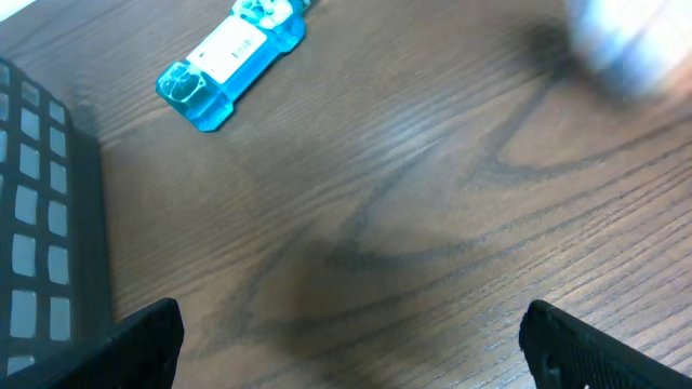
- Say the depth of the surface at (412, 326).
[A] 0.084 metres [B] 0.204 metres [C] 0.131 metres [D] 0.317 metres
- B
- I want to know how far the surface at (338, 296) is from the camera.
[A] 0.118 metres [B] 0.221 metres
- B
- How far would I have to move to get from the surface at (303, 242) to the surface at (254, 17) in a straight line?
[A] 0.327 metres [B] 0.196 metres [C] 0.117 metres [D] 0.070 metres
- B
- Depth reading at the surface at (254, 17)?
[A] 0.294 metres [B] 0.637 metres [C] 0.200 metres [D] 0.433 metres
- A
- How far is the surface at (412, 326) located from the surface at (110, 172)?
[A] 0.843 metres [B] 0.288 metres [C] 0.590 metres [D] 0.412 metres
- B
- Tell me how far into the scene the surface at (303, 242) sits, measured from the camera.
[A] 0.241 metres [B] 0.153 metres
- A
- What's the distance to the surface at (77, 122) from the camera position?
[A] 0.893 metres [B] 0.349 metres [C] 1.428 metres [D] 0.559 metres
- B
